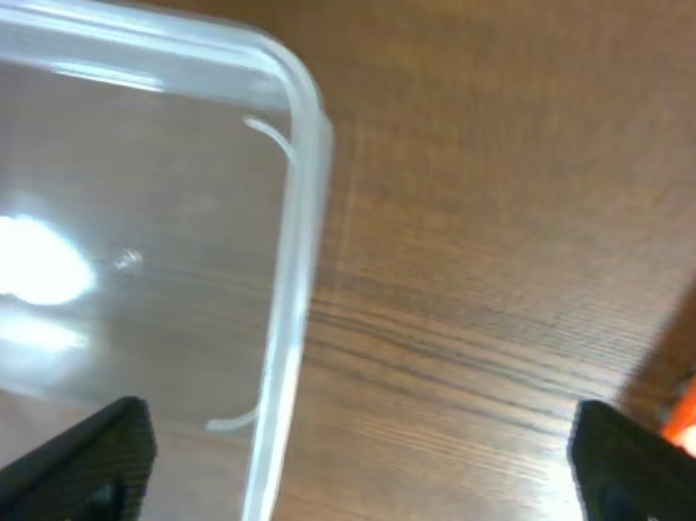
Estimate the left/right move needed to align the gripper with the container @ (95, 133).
118 mm left.
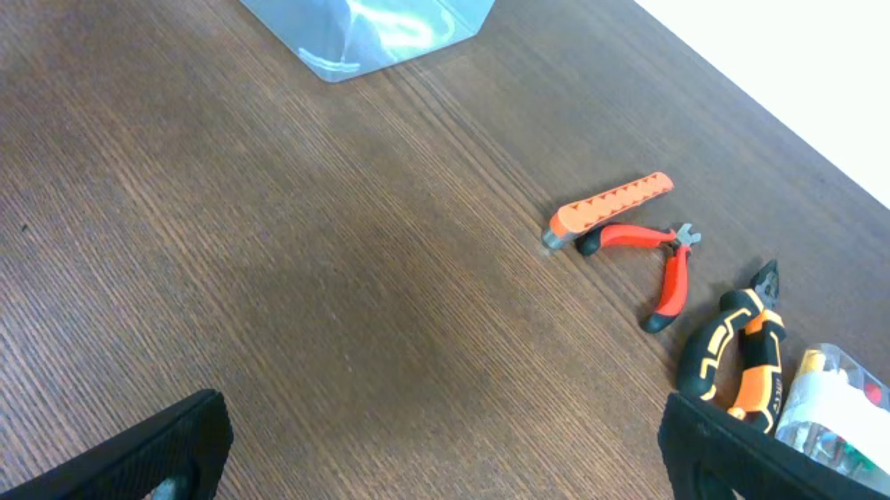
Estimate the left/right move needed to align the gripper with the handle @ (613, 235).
108 mm right.
